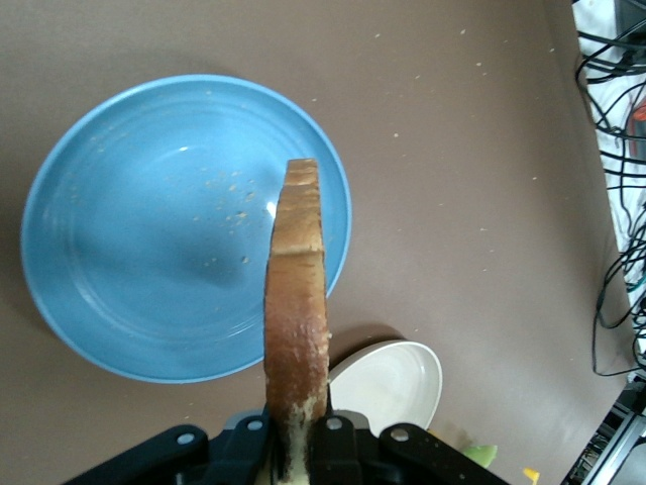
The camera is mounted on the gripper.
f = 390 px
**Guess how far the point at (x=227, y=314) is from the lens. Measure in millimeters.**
286 mm

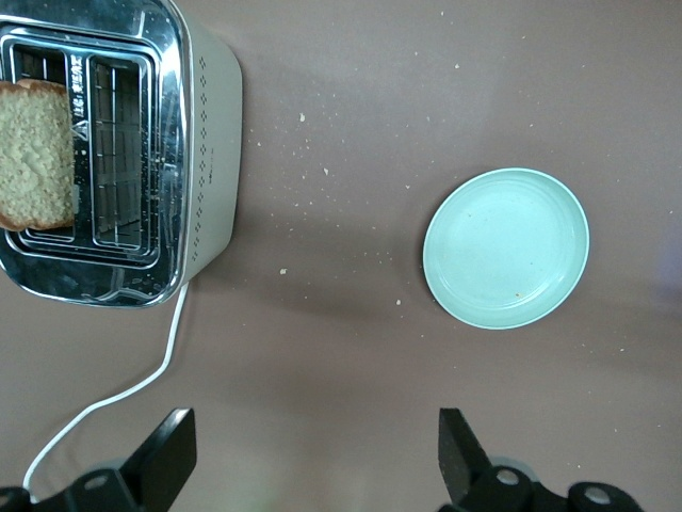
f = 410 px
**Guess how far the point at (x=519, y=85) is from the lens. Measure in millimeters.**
461 mm

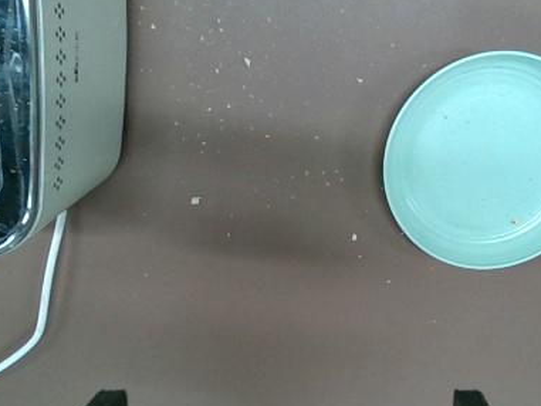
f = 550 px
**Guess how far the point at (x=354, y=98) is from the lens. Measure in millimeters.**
478 mm

